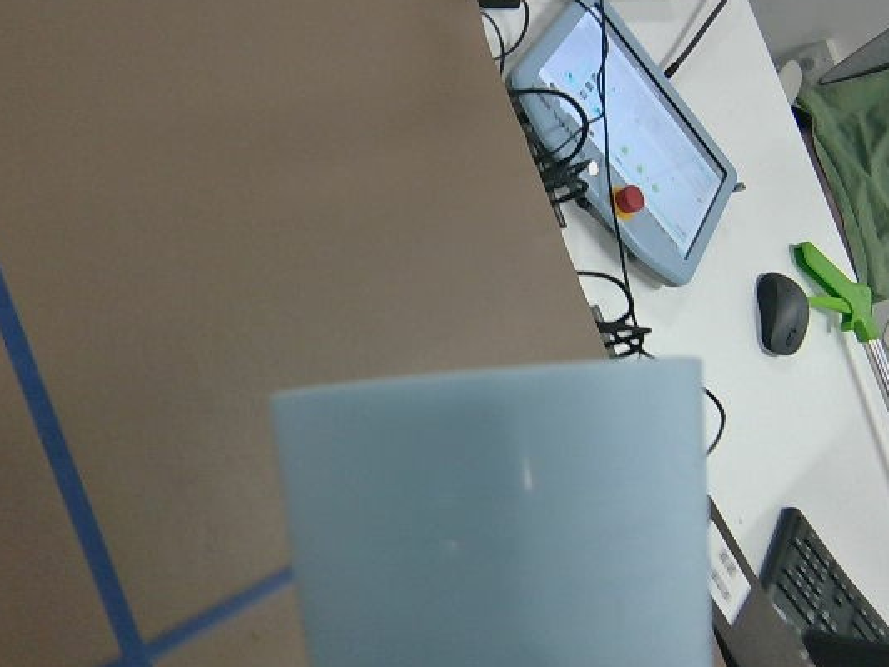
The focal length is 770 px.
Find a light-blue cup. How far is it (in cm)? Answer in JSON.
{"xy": [499, 526], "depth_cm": 10.0}
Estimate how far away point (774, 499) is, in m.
0.887
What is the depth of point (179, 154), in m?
0.444
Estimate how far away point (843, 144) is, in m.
1.431
